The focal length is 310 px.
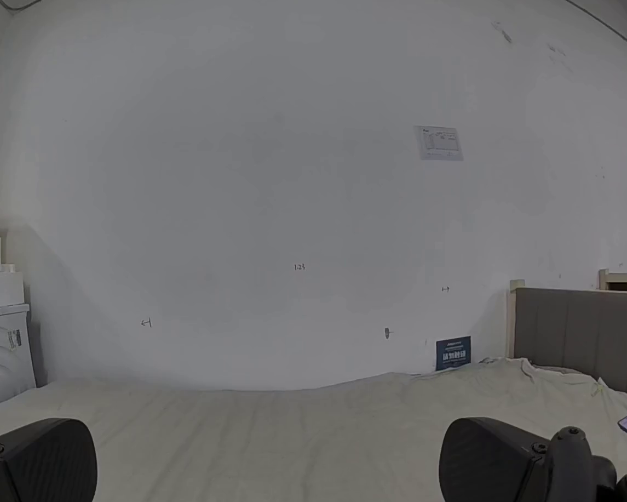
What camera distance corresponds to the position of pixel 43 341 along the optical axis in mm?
1062

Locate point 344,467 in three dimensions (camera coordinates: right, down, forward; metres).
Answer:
(0.082, 0.458, 0.558)

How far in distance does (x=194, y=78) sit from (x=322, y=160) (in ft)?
2.35

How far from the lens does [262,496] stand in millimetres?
456

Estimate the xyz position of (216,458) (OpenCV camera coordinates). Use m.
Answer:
(-0.208, 0.478, 0.581)

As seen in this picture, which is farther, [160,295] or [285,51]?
[285,51]

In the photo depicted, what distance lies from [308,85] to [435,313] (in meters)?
1.12

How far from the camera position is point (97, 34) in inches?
47.45

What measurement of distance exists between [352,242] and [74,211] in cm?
125.6

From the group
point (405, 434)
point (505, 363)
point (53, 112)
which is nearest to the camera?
point (405, 434)

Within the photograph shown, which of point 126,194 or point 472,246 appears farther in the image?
point 472,246

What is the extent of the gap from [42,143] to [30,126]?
0.617 feet

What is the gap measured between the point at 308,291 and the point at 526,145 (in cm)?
136.1

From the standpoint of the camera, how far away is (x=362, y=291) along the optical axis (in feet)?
3.97

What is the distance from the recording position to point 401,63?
1.32m

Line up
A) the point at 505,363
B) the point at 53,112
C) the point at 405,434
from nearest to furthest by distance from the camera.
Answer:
the point at 405,434 → the point at 505,363 → the point at 53,112

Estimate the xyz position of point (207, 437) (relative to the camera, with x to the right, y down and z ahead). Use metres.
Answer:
(-0.267, 0.491, 0.686)

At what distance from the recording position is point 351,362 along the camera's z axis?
1180mm

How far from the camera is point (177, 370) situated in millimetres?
1117

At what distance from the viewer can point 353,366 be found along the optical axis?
3.868ft

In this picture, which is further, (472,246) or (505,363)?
(472,246)

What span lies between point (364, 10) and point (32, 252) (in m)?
2.12

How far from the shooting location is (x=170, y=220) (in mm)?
1169
